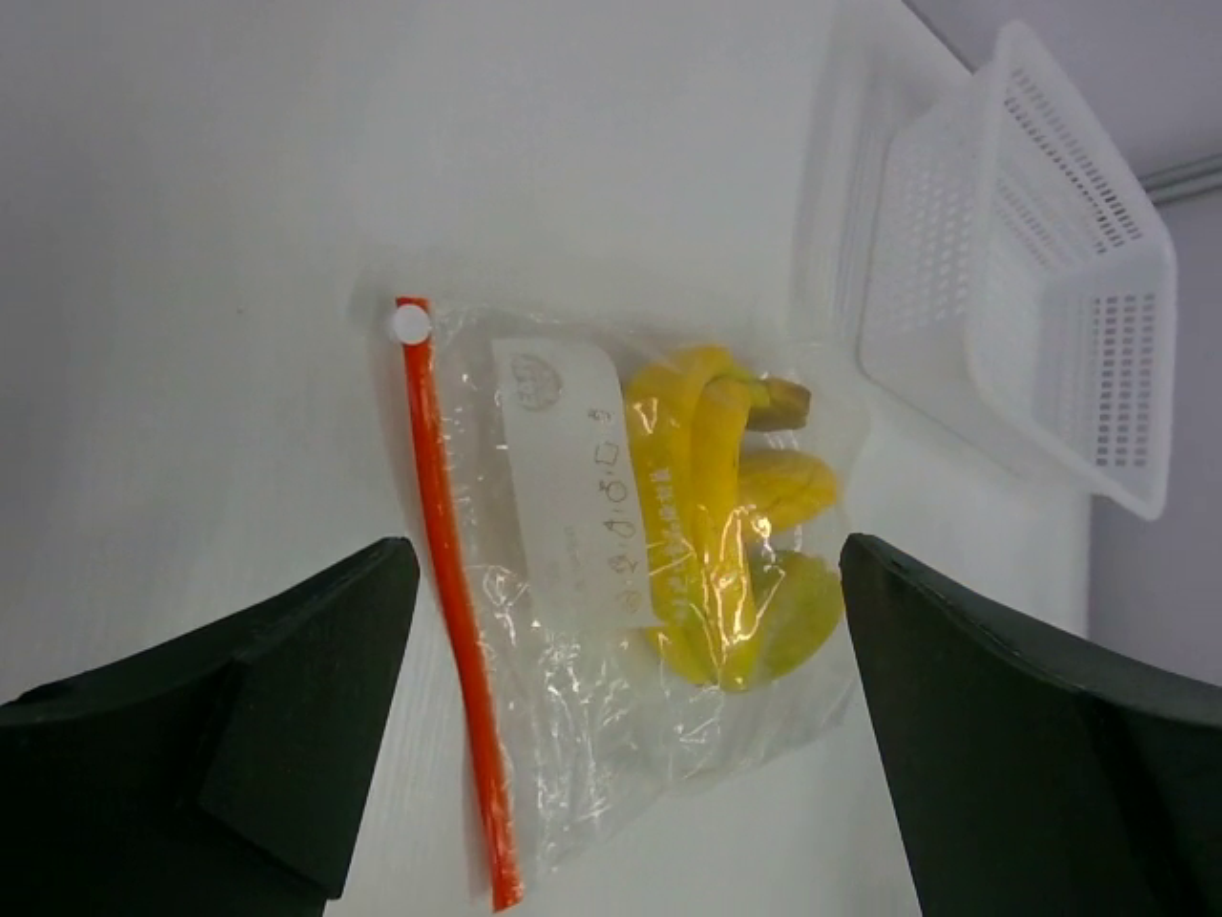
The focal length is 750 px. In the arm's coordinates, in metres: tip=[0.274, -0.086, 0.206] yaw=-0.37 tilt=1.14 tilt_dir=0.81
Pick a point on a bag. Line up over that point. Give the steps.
Bag: at (634, 482)
Going straight down, the gripper lands at: (330, 553)
Gap right in the picture: about 0.114 m
Gap up in the picture: about 0.031 m
Picture right, in the arm's axes = (cos(yaw), sin(yaw)) = (cos(-0.37), sin(-0.37)) = (0.932, -0.362)
Picture up, in the arm's axes = (-sin(yaw), cos(yaw)) = (0.362, 0.932)
Move = gap right * picture right + gap up * picture up = 0.114 * (0.932, -0.362) + 0.031 * (0.362, 0.932) = (0.117, -0.012) m
Goal = tip + move = (0.274, -0.086) + (0.117, -0.012) = (0.391, -0.098) m
Distance to move = sqrt(0.117^2 + (-0.012)^2) = 0.118 m
Lined up before moving (within 0.02 m)? 0.118 >= 0.02, so no
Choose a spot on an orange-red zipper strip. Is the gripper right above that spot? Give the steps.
Orange-red zipper strip: at (417, 354)
Going straight down, the gripper lands at: (330, 553)
Gap right in the picture: about 0.025 m
Gap up in the picture: about 0.080 m
Picture right, in the arm's axes = (cos(yaw), sin(yaw)) = (cos(-0.37), sin(-0.37)) = (0.932, -0.362)
Picture up, in the arm's axes = (-sin(yaw), cos(yaw)) = (0.362, 0.932)
Move = gap right * picture right + gap up * picture up = 0.025 * (0.932, -0.362) + 0.080 * (0.362, 0.932) = (0.052, 0.066) m
Goal = tip + move = (0.274, -0.086) + (0.052, 0.066) = (0.326, -0.020) m
Distance to move = sqrt(0.052^2 + 0.066^2) = 0.084 m
Lined up (within 0.02 m)? 0.084 >= 0.02, so no
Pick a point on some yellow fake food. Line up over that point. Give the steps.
Yellow fake food: at (745, 619)
Going straight down, the gripper lands at: (330, 553)
Gap right in the picture: about 0.175 m
Gap up in the picture: about -0.031 m
Picture right, in the arm's axes = (cos(yaw), sin(yaw)) = (cos(-0.37), sin(-0.37)) = (0.932, -0.362)
Picture up, in the arm's axes = (-sin(yaw), cos(yaw)) = (0.362, 0.932)
Move = gap right * picture right + gap up * picture up = 0.175 * (0.932, -0.362) + (-0.031) * (0.362, 0.932) = (0.152, -0.092) m
Goal = tip + move = (0.274, -0.086) + (0.152, -0.092) = (0.426, -0.178) m
Distance to move = sqrt(0.152^2 + (-0.092)^2) = 0.178 m
Lined up before moving (within 0.02 m)? 0.178 >= 0.02, so no
